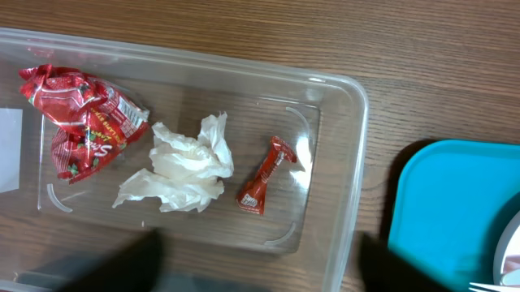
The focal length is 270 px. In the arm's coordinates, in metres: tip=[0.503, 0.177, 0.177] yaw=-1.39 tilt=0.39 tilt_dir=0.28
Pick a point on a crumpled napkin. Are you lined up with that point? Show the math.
Crumpled napkin: pixel (183, 165)
Going straight down, the gripper lands at: (267, 170)
Error right in the picture: about -0.073 m
Error up in the picture: about 0.007 m
Picture right, in the arm's axes = (cos(yaw), sin(yaw)) = (cos(-1.39), sin(-1.39)) = (0.180, -0.984)
Picture up, in the arm's axes = (-sin(yaw), cos(yaw)) = (0.984, 0.180)
Move = error right * picture right + error up * picture up = -0.073 * (0.180, -0.984) + 0.007 * (0.984, 0.180) = (-0.006, 0.073) m
New position = tip + move = (0.503, 0.177) + (-0.006, 0.073) = (0.497, 0.250) m
Length of the move = sqrt((-0.006)^2 + 0.073^2) = 0.073 m
Lined up (within 0.02 m)? 0.073 >= 0.02, so no
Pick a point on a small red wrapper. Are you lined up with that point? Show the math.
Small red wrapper: pixel (264, 178)
Going straight down, the gripper lands at: (267, 170)
Error right in the picture: about -0.003 m
Error up in the picture: about -0.009 m
Picture right, in the arm's axes = (cos(yaw), sin(yaw)) = (cos(-1.39), sin(-1.39)) = (0.180, -0.984)
Picture up, in the arm's axes = (-sin(yaw), cos(yaw)) = (0.984, 0.180)
Move = error right * picture right + error up * picture up = -0.003 * (0.180, -0.984) + (-0.009) * (0.984, 0.180) = (-0.009, 0.001) m
New position = tip + move = (0.503, 0.177) + (-0.009, 0.001) = (0.494, 0.178) m
Length of the move = sqrt((-0.009)^2 + 0.001^2) = 0.009 m
Lined up (within 0.02 m)? 0.009 < 0.02, so yes
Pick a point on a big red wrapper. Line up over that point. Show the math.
Big red wrapper: pixel (81, 122)
Going straight down, the gripper lands at: (267, 170)
Error right in the picture: about -0.178 m
Error up in the picture: about 0.045 m
Picture right, in the arm's axes = (cos(yaw), sin(yaw)) = (cos(-1.39), sin(-1.39)) = (0.180, -0.984)
Picture up, in the arm's axes = (-sin(yaw), cos(yaw)) = (0.984, 0.180)
Move = error right * picture right + error up * picture up = -0.178 * (0.180, -0.984) + 0.045 * (0.984, 0.180) = (0.012, 0.183) m
New position = tip + move = (0.503, 0.177) + (0.012, 0.183) = (0.515, 0.360) m
Length of the move = sqrt(0.012^2 + 0.183^2) = 0.183 m
Lined up before moving (within 0.02 m)? 0.183 >= 0.02, so no
